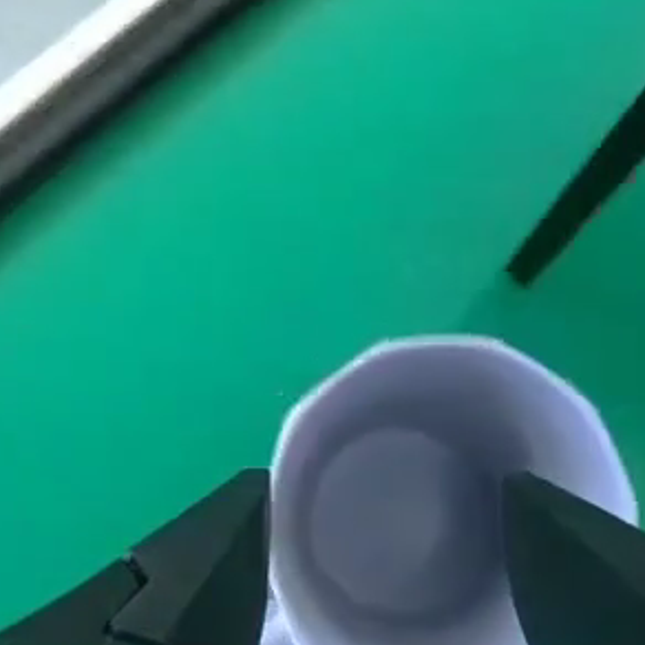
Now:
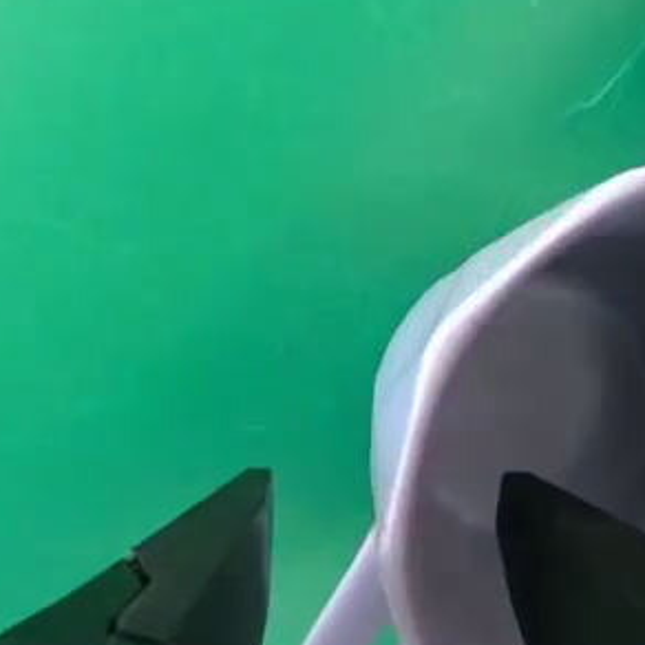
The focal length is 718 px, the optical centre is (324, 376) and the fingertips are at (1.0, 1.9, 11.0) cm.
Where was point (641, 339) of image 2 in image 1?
[476, 477]
